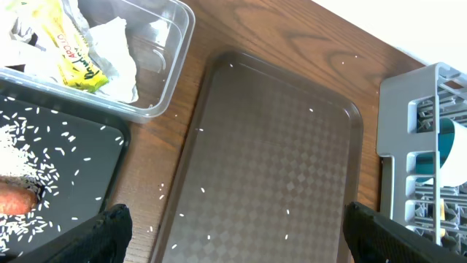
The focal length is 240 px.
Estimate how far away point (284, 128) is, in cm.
38.2
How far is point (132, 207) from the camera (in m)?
0.290
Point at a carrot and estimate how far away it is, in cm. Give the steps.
Pixel: (18, 200)
Edge pixels: (18, 187), (18, 214)
Size in pixels = 214 - 187 = 27 px
True size ~ 2.6 cm
Distance from the camera = focal length * true size / size in pixels = 240 * 2.6 / 27 = 23.1 cm
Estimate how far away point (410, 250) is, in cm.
6.1
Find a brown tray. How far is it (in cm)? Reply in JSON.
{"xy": [266, 181], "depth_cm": 35.6}
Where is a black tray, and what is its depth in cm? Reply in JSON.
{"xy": [75, 204], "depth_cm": 26.7}
